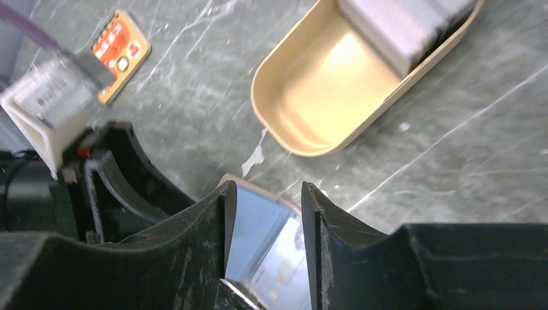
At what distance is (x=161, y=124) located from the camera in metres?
0.355

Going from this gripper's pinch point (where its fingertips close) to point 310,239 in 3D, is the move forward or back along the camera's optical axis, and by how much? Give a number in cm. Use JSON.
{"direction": "back", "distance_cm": 4.2}

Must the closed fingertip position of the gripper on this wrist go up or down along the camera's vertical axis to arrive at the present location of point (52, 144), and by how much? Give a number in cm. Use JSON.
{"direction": "up", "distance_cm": 2.4}

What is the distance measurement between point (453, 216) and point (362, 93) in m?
0.128

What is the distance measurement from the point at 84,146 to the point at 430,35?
243 mm

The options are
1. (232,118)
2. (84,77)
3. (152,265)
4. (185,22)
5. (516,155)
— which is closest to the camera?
(152,265)

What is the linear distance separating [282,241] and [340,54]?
18.7 cm

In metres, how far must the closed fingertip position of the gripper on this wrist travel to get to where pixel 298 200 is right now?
0.136

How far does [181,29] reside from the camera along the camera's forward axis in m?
0.345

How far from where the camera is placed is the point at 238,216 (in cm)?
28.3

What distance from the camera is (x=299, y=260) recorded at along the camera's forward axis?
0.867ft

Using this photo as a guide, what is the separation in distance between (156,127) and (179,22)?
134 mm

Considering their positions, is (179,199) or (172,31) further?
(172,31)

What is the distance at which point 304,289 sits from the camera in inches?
10.36

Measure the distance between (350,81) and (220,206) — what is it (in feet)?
0.635

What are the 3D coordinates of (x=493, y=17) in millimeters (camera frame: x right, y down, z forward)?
(170, -108, 220)

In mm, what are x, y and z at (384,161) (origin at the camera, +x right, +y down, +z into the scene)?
(94, 7, 249)

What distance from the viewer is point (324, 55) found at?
27.0cm

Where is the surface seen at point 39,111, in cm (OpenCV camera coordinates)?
(-13.2, -2.3, 15.3)

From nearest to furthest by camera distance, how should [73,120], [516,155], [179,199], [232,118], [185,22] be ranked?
[73,120] < [516,155] < [179,199] < [232,118] < [185,22]

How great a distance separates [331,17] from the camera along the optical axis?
25.6 centimetres

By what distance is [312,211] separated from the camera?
0.101 metres

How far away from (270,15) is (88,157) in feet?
0.725

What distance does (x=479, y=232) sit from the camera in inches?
1.32

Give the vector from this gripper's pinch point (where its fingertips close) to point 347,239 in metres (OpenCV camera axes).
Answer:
(0.023, 0.003, -0.078)

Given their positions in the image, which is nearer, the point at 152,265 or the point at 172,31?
the point at 152,265

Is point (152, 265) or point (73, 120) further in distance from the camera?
point (73, 120)
